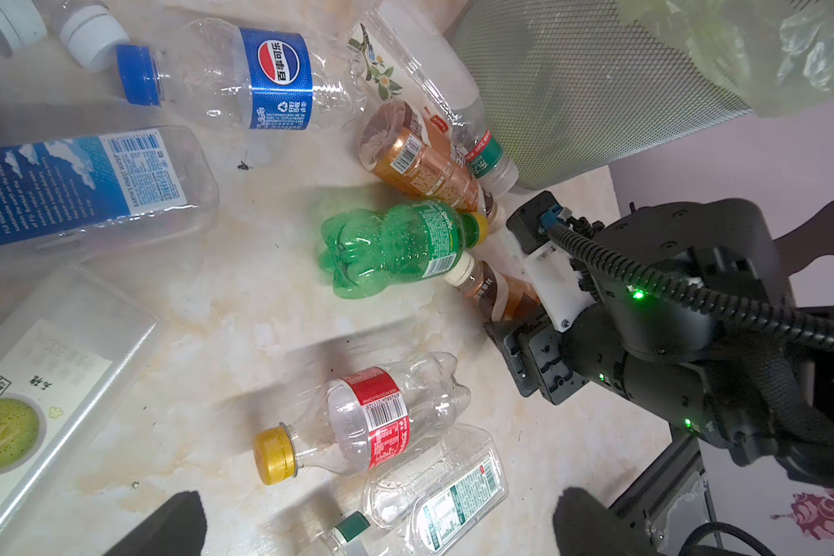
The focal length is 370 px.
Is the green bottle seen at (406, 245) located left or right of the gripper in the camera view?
Right

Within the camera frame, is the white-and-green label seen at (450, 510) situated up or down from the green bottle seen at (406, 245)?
Down

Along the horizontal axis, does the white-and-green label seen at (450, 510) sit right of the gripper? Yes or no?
Yes

